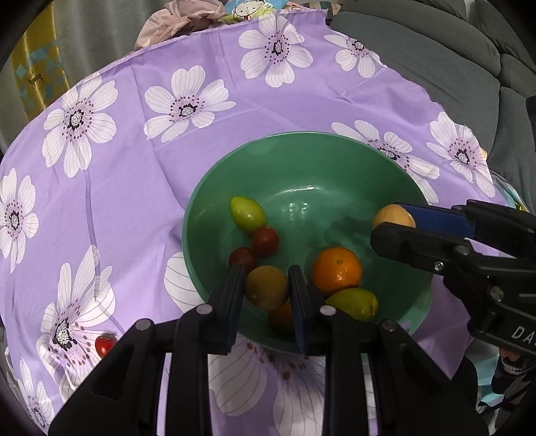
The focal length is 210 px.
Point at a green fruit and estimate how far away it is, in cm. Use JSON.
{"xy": [248, 215], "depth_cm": 20.7}
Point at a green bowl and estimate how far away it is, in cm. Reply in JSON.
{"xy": [321, 188], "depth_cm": 24.0}
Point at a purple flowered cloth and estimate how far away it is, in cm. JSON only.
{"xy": [101, 176], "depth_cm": 31.9}
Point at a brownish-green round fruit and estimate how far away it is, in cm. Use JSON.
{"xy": [267, 283], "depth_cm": 10.3}
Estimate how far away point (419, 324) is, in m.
0.094
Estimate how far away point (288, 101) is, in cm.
45.0
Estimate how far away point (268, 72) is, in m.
0.487
